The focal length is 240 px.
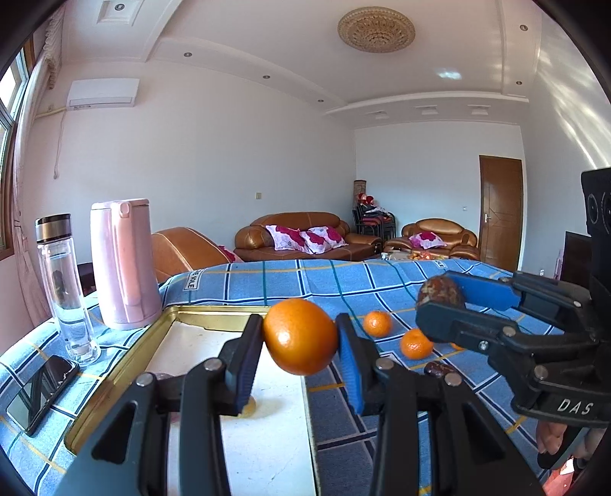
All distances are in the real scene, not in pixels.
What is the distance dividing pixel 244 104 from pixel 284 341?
3.288 meters

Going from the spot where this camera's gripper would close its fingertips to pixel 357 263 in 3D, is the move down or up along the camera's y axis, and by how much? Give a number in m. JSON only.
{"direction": "up", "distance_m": 0.029}

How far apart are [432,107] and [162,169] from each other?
4.115 meters

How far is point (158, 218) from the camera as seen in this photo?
2.097m

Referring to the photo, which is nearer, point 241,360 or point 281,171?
point 241,360

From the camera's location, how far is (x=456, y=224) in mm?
3247

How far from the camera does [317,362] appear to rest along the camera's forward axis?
0.317 feet

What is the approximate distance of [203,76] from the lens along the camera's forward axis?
1997mm

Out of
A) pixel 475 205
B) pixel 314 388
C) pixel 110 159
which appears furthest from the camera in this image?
pixel 475 205

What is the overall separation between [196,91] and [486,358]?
123.75 inches

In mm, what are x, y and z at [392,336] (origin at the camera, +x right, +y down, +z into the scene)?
(149, 120, 335)

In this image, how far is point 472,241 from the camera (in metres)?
3.056

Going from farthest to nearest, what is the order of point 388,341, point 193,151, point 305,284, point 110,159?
point 193,151, point 110,159, point 305,284, point 388,341

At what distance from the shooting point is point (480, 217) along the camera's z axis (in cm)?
318.2

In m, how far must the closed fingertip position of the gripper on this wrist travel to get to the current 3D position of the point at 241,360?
0.055

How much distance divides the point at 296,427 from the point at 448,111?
4595 mm

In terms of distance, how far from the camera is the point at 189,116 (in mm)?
2061

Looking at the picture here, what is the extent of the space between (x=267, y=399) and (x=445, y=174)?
4529 mm

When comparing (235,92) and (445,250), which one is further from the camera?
(445,250)

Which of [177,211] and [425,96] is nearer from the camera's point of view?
[177,211]

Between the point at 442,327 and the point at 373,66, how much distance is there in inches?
135.06

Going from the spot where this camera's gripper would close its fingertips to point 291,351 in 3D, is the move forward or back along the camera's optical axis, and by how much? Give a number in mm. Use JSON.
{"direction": "back", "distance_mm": 36}

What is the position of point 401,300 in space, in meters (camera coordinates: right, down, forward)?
(0.216, 0.083, 0.451)

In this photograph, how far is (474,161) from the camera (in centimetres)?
300.0

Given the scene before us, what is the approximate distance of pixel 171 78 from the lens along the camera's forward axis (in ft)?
5.668

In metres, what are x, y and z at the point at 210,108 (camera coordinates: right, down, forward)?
(-1.055, -1.818, 2.216)

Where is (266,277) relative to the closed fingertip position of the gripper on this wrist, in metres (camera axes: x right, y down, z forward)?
(-0.067, 0.001, 0.358)
